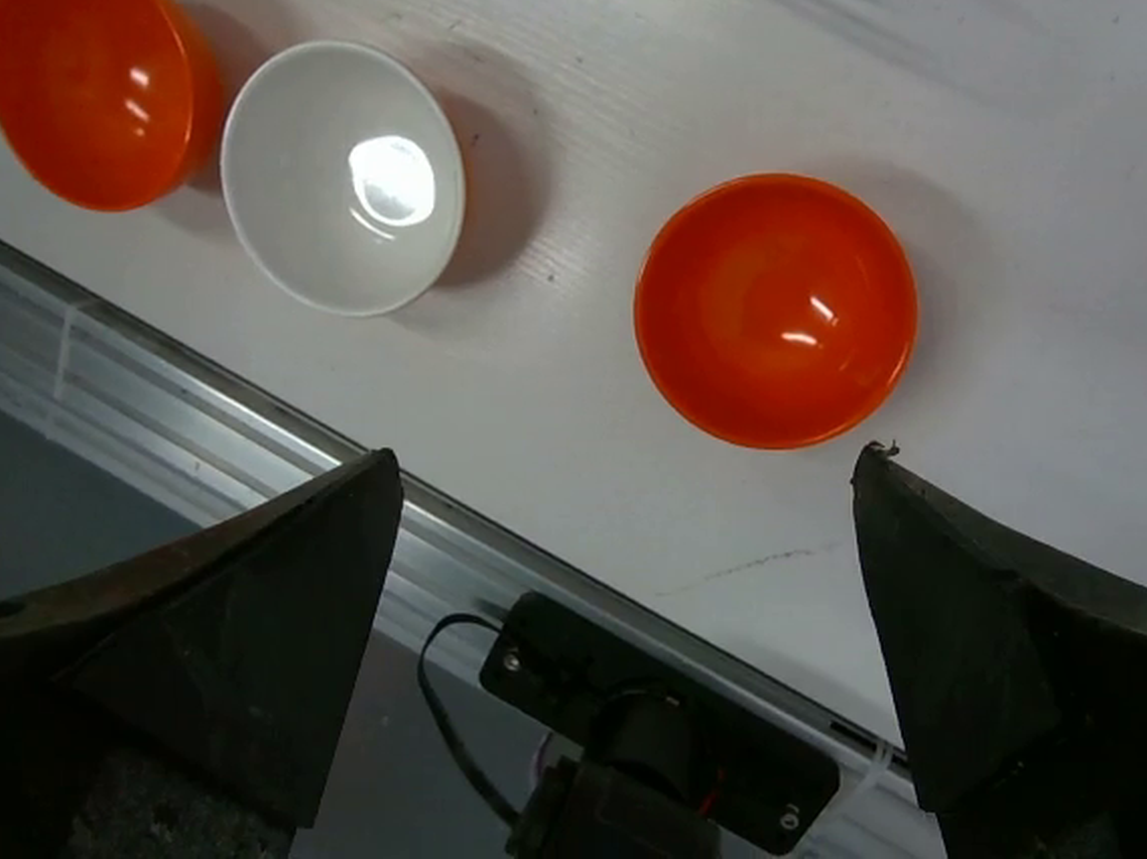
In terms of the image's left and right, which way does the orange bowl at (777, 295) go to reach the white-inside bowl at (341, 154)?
left
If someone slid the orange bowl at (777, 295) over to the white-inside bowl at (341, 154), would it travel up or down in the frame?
up
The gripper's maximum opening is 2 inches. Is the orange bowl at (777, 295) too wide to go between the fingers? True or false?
true
